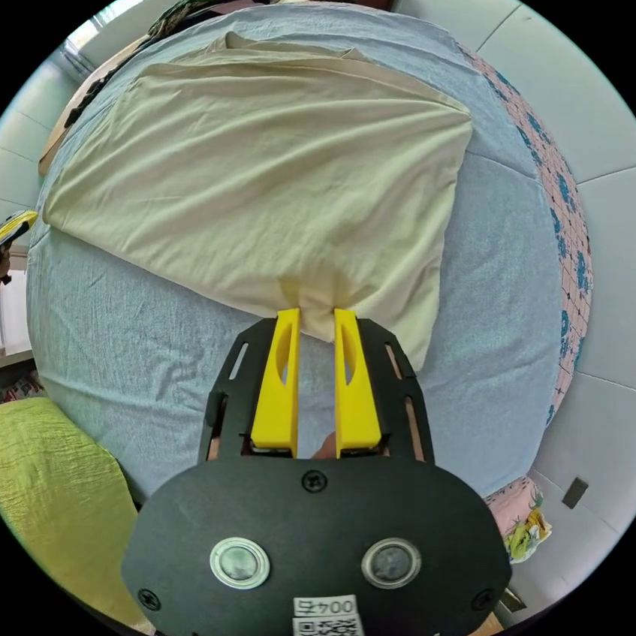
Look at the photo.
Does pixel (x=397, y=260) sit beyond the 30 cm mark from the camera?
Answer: No
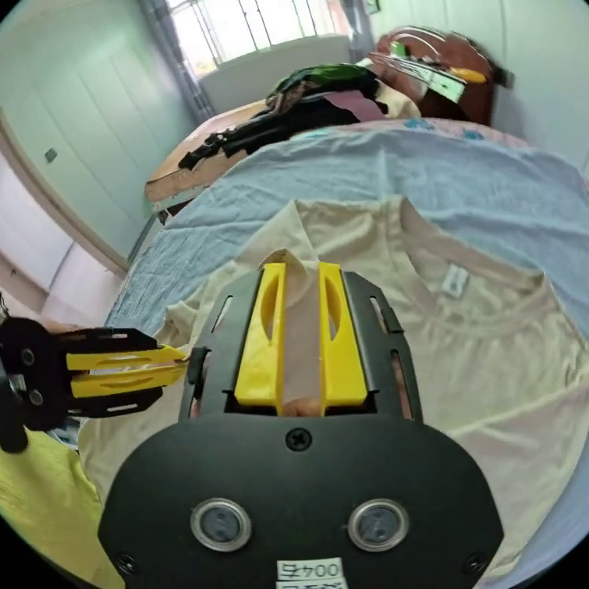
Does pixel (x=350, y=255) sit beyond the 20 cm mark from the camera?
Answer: Yes
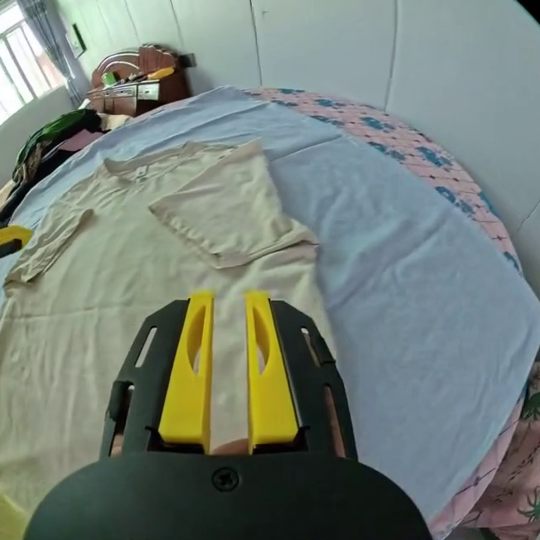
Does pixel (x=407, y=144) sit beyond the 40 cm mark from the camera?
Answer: Yes
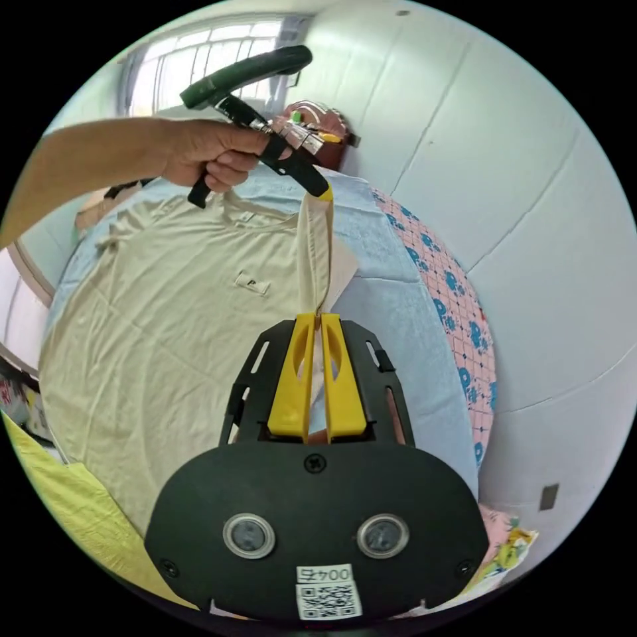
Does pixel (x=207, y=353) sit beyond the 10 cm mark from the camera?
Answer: Yes
